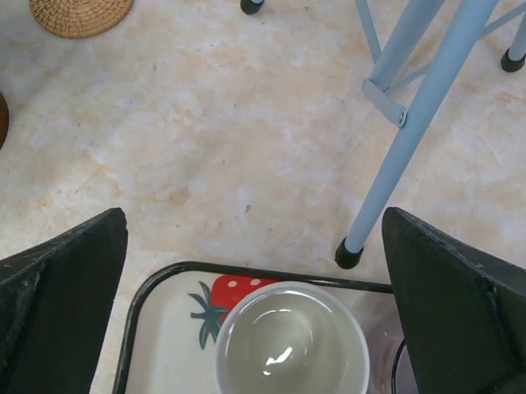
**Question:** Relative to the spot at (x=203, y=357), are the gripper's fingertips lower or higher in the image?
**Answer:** higher

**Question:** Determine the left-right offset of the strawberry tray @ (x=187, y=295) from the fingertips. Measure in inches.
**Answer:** left by 2.2 in

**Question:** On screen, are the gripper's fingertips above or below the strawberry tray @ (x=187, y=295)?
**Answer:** above

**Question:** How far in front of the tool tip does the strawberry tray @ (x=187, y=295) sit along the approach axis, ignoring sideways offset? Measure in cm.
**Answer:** roughly 5.3 cm

